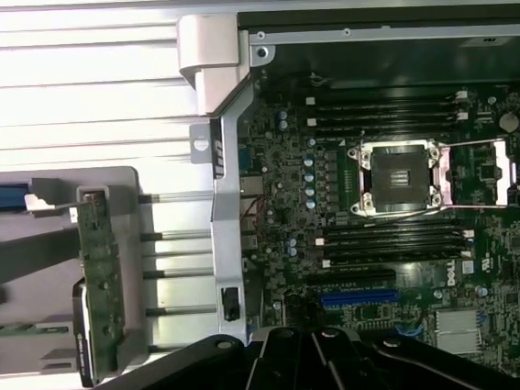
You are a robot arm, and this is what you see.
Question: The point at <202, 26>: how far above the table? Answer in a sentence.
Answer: Its height is 16.4 cm.

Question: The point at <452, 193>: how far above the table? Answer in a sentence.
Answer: Its height is 2.2 cm.

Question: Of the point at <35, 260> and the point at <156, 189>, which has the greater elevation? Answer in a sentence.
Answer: It's the point at <35, 260>.

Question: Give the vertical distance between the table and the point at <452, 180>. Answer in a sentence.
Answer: Its height is 1.7 cm.

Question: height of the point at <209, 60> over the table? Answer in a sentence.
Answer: Its height is 16.4 cm.

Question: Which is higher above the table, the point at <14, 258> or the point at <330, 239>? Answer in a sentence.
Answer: It's the point at <14, 258>.

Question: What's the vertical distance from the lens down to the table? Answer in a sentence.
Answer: The camera is at 37.3 cm.

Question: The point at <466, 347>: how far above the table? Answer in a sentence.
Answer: Its height is 1.7 cm.

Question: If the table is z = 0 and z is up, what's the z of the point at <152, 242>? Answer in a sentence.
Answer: It's 0.0 cm up.

